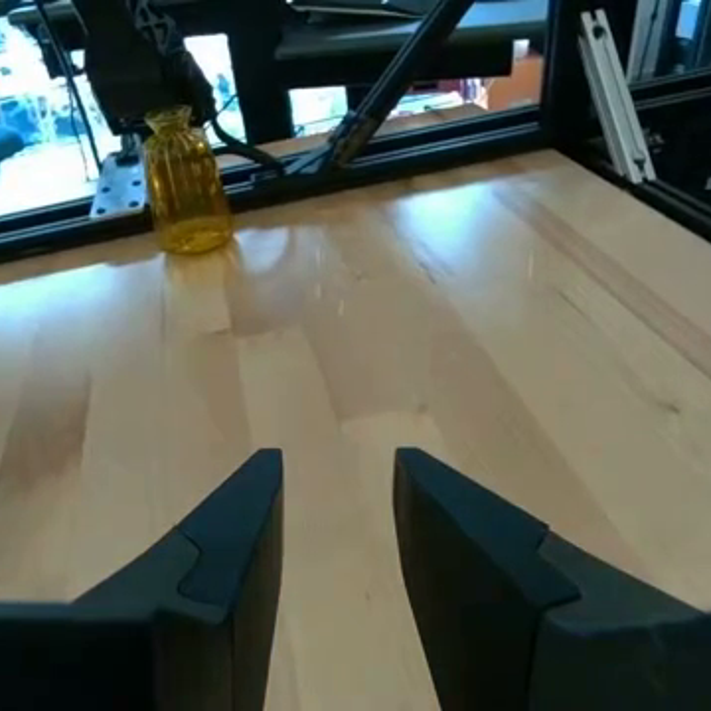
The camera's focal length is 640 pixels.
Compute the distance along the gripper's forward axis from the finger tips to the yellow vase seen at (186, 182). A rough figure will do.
41 cm
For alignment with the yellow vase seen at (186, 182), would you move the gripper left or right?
Left
